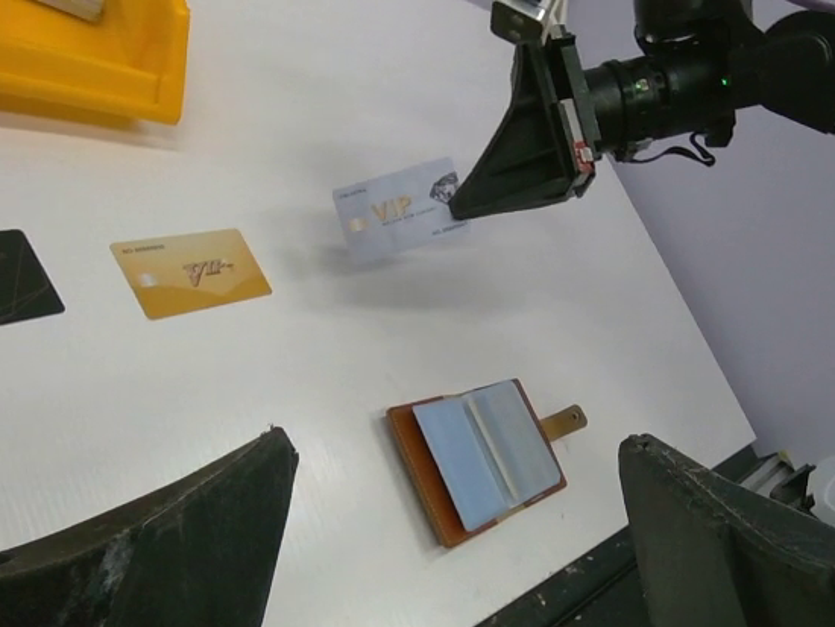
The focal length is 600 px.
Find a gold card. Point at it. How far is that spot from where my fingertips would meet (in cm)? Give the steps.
Where the fingertips would meet: at (456, 446), depth ≈ 14.9 cm
Gold card: at (179, 274), depth ≈ 37.0 cm
Ahead = object depth − fingertip depth = 37.0 − 14.9 = 22.1 cm
Right of the fingertips ≈ -18.3 cm
Down from the fingertips ≈ -8.0 cm
Total distance = √(ahead² + right² + down²) = √(22.1² + (-18.3)² + (-8.0)²) = 29.8 cm
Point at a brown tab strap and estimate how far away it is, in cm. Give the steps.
Pixel: (564, 424)
Edges: (545, 431), (583, 414)
Size in pixels = √((583 − 545)² + (431 − 414)²) = 42 px
Real size ≈ 3.7 cm
Distance from the camera = focal length × real size / size in pixels = 600 × 3.7 / 42 = 52.9 cm
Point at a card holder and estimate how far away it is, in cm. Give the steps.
Pixel: (486, 433)
Edges: (472, 390), (524, 506)
Size in pixels = √((524 − 472)² + (506 − 390)²) = 127 px
Real size ≈ 9.9 cm
Distance from the camera = focal length × real size / size in pixels = 600 × 9.9 / 127 = 46.8 cm
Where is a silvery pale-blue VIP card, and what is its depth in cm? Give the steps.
Pixel: (392, 213)
Edges: (344, 229), (451, 196)
Size in pixels = √((451 − 344)² + (229 − 196)²) = 112 px
Real size ≈ 7.6 cm
Distance from the camera = focal length × real size / size in pixels = 600 × 7.6 / 112 = 40.7 cm
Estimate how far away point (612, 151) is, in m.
0.41
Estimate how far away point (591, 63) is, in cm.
92.4
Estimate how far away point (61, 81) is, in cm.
34.7
